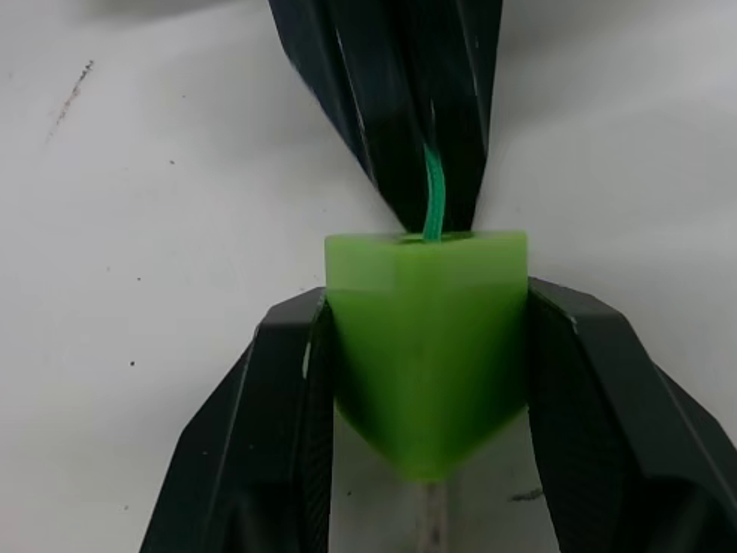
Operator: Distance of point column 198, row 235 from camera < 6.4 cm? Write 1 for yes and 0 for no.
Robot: 0
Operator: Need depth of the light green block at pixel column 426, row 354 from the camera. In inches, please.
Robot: approx. 2.9 in
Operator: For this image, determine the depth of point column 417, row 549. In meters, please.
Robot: approx. 0.089 m
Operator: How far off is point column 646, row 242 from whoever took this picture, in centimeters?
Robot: approx. 9.7 cm
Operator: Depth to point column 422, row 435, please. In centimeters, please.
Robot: approx. 7.6 cm
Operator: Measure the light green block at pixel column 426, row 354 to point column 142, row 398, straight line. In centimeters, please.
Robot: approx. 5.3 cm
